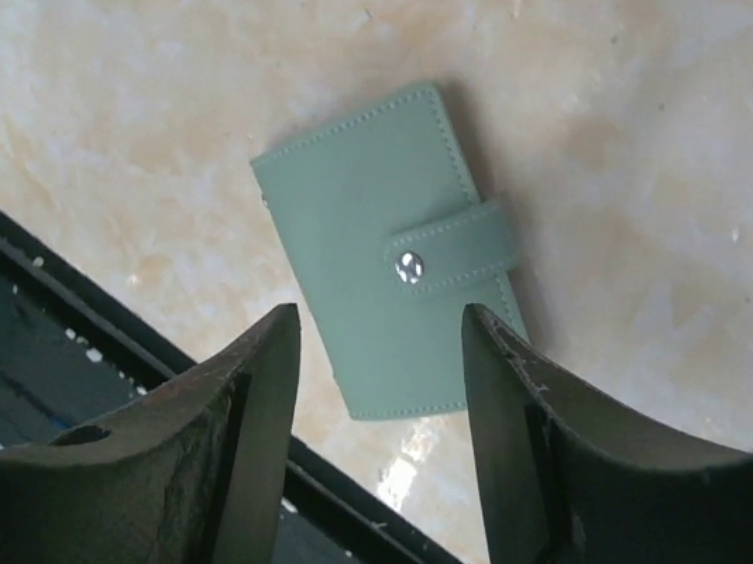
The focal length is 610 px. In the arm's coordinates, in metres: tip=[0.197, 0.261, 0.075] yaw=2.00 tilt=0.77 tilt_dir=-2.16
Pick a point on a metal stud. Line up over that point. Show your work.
Metal stud: pixel (408, 265)
Spot straight below the gripper: (450, 265)
Gap right in the image: about -0.015 m
Gap up in the image: about -0.003 m
Image right, in the arm's axes = (cos(yaw), sin(yaw)) = (cos(2.00), sin(2.00)) = (-0.416, 0.909)
Image up, in the arm's axes = (-sin(yaw), cos(yaw)) = (-0.909, -0.416)
Move = gap right * image right + gap up * image up = -0.015 * (-0.416, 0.909) + (-0.003) * (-0.909, -0.416) = (0.009, -0.012) m
Target = tip + move = (0.197, 0.261) + (0.009, -0.012) = (0.206, 0.249) m
Length of the move = sqrt(0.009^2 + (-0.012)^2) = 0.015 m
Lined up before moving (within 0.02 m)? 0.015 < 0.02, so yes
